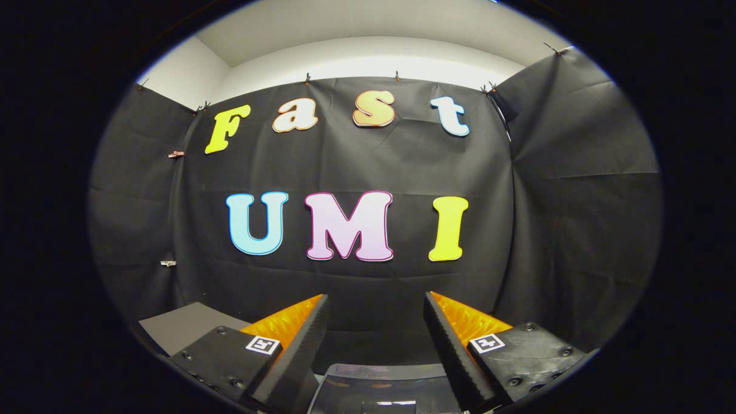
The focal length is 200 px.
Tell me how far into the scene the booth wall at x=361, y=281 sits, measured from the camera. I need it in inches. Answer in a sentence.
It's 30.3 inches away.
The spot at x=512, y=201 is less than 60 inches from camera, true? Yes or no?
yes
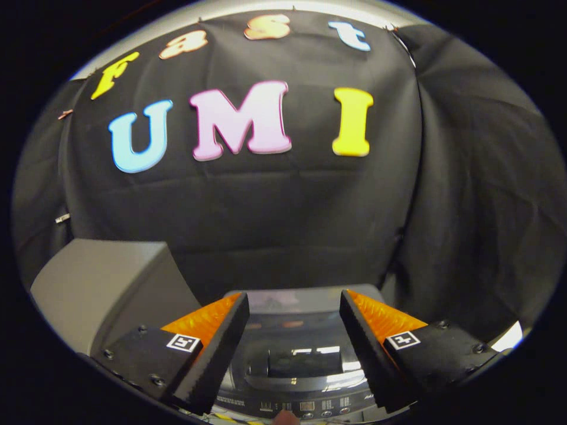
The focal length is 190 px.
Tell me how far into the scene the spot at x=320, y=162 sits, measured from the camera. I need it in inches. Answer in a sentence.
It's 25.2 inches away.
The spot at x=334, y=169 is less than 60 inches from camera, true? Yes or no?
yes
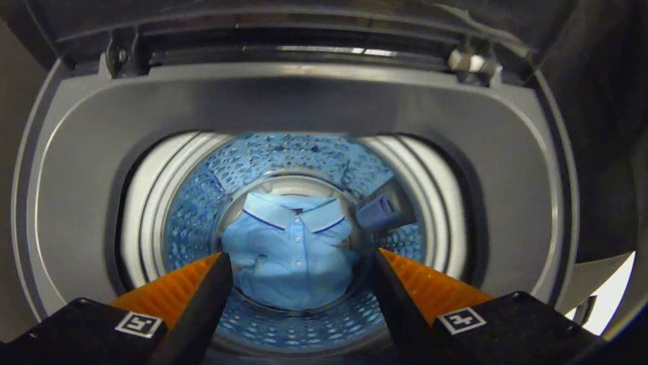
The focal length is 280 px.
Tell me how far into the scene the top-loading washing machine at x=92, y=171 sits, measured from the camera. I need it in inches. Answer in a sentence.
It's 5.8 inches away.
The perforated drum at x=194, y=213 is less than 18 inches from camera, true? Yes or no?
yes
